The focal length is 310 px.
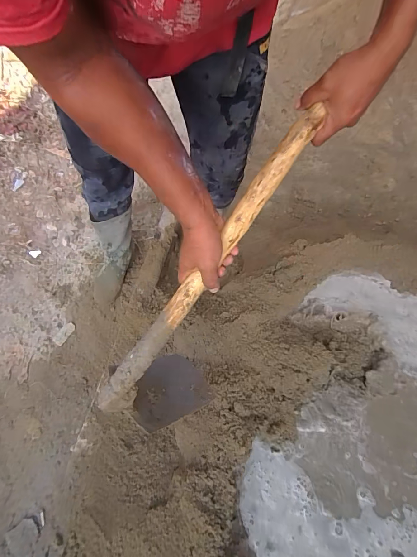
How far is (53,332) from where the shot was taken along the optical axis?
3.542ft

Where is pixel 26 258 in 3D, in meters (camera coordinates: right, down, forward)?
(-0.710, -0.073, 1.188)

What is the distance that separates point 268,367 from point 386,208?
90.7 cm

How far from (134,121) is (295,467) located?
0.804 m

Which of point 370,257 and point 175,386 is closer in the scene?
point 175,386

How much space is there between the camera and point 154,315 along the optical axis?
0.965 metres

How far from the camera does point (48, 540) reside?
0.768m

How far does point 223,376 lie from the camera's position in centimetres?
77.7

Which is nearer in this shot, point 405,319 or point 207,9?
point 207,9

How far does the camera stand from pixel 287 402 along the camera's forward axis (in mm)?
774

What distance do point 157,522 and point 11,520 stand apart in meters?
0.514

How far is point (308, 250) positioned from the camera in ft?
2.803

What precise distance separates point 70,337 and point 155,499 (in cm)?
59.4

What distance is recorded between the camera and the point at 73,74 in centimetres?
33.0

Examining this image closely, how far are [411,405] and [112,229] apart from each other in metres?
0.953

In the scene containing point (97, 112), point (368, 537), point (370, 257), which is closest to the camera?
point (97, 112)

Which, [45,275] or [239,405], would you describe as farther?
[45,275]

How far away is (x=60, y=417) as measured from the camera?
3.192 feet

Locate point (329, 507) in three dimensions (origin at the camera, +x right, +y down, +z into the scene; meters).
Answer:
(0.286, 0.540, 0.705)

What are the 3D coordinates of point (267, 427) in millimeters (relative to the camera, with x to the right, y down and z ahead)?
(145, 368, 744)

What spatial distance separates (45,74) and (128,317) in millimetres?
747

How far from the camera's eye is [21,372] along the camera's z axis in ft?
3.359

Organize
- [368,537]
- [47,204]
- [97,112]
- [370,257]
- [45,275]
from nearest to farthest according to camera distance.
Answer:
[97,112] → [368,537] → [370,257] → [45,275] → [47,204]
